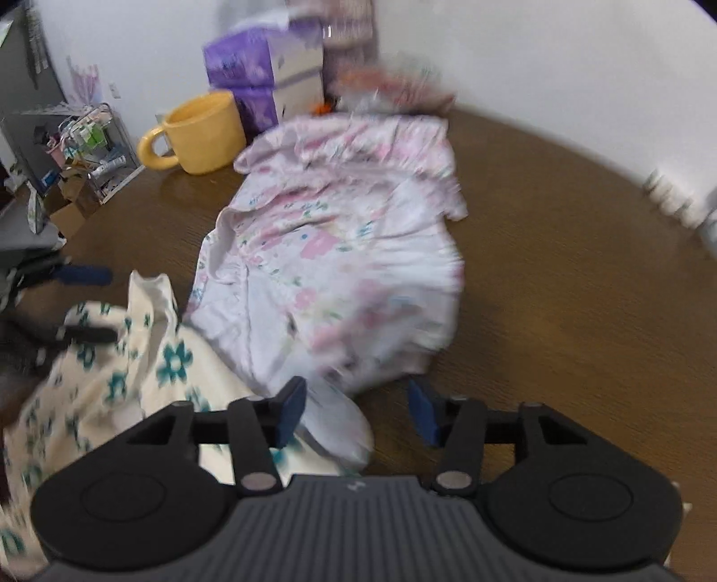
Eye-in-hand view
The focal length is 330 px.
closer: pixel [243, 383] or pixel [333, 67]: Pixel [243, 383].
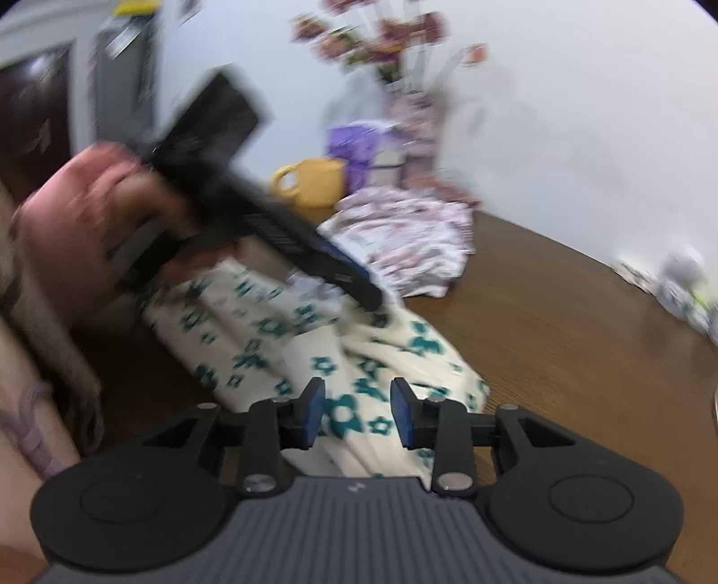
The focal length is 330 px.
closer: pixel [349, 284] or pixel [307, 135]: Pixel [349, 284].
